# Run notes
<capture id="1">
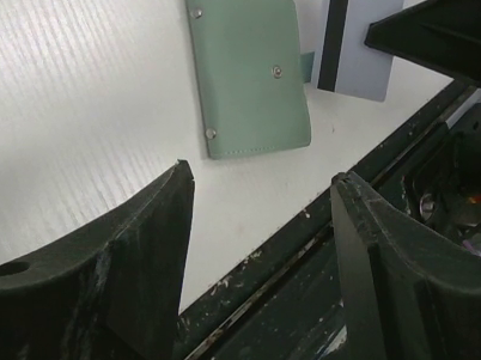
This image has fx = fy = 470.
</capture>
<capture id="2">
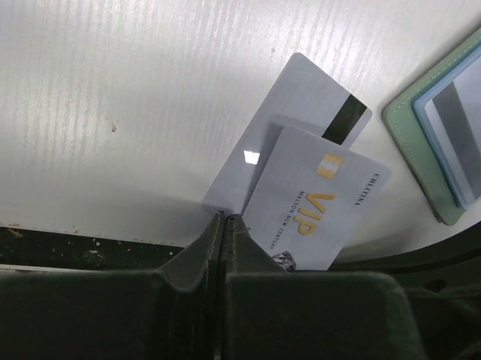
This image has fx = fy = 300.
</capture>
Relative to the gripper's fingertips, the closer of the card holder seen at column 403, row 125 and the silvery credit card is the silvery credit card.
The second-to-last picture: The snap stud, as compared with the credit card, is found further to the left in the image.
